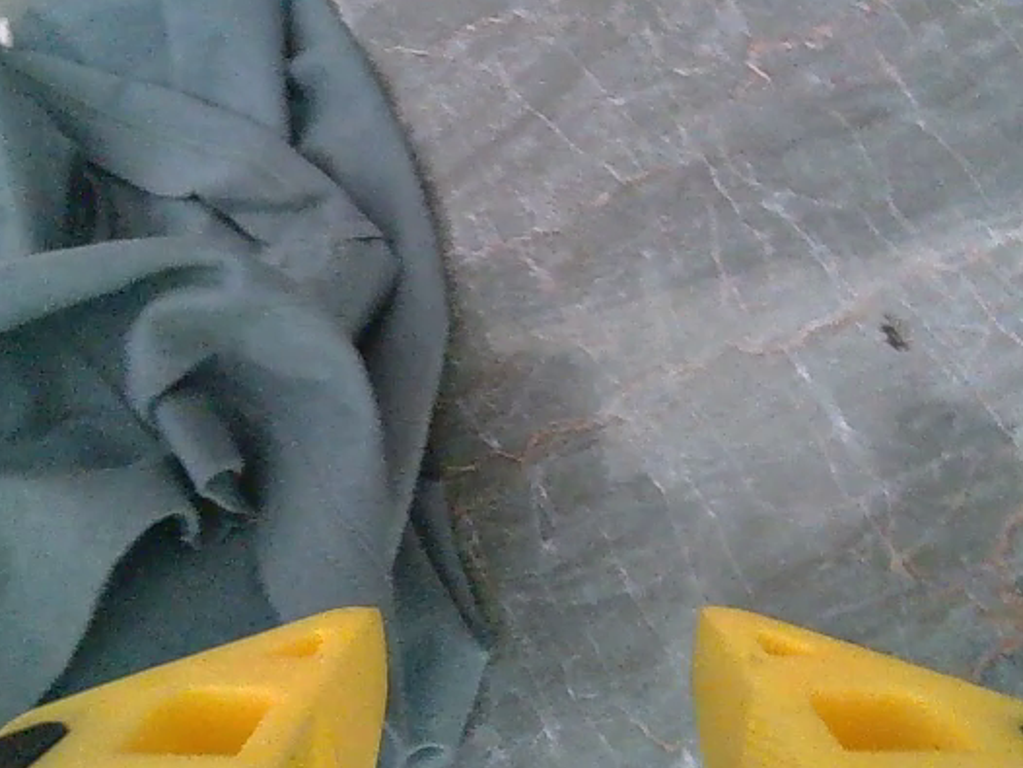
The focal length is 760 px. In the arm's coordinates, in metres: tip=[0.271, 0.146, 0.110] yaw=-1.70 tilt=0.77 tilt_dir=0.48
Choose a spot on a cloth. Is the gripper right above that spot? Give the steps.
Cloth: at (176, 300)
Spot straight below the gripper: (738, 563)
Gap right in the image ≈ -0.087 m
Gap up in the image ≈ 0.055 m
Image right, in the arm's axes = (cos(yaw), sin(yaw)) = (cos(-1.70), sin(-1.70)) = (-0.129, -0.992)
Image up, in the arm's axes = (-sin(yaw), cos(yaw)) = (0.992, -0.129)
Move = gap right · image right + gap up · image up = -0.087 · (-0.129, -0.992) + 0.055 · (0.992, -0.129) = (0.066, 0.079) m
Target = tip + move = (0.271, 0.146) + (0.066, 0.079) = (0.337, 0.225) m
Distance to move = √(0.066² + 0.079²) = 0.103 m
Lined up (within 0.02 m)? 0.103 ≥ 0.02, so no
